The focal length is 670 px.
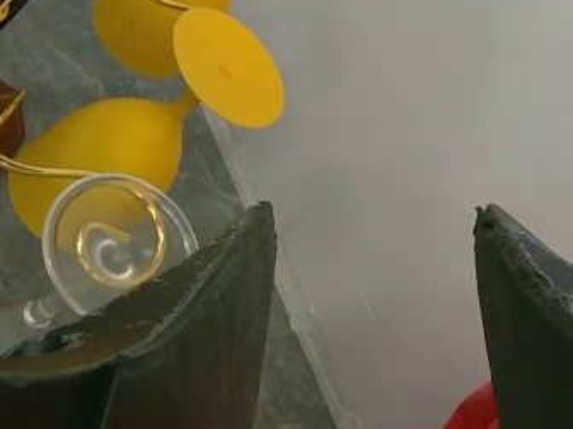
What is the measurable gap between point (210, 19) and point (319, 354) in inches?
16.00

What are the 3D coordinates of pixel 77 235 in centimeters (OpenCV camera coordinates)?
(-8.3, 0.8, 28.3)

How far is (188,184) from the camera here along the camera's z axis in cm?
67.9

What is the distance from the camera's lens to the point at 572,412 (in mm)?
72

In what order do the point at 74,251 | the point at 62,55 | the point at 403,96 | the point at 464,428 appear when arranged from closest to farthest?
1. the point at 74,251
2. the point at 464,428
3. the point at 403,96
4. the point at 62,55

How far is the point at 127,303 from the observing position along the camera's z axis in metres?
0.095

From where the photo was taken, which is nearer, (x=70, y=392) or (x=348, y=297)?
(x=70, y=392)

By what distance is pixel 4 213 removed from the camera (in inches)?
21.37

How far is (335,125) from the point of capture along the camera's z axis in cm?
64.2

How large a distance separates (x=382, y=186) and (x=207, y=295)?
0.528 metres

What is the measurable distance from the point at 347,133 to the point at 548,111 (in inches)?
7.83

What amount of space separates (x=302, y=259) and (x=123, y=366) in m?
0.620

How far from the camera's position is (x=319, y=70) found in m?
0.649

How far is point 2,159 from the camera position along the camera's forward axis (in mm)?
278

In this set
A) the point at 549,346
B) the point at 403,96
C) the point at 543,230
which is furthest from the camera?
the point at 403,96

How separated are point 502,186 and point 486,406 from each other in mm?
216

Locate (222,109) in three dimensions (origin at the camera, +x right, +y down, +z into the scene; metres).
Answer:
(-0.032, -0.055, 0.349)

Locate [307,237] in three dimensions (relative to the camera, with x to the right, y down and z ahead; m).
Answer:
(0.023, 0.022, 0.677)

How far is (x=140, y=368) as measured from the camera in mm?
68

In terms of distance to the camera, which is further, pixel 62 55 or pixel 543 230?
pixel 62 55

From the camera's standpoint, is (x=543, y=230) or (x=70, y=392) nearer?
(x=70, y=392)

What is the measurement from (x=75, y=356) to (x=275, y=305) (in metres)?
0.620

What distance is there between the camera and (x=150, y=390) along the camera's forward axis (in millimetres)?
71
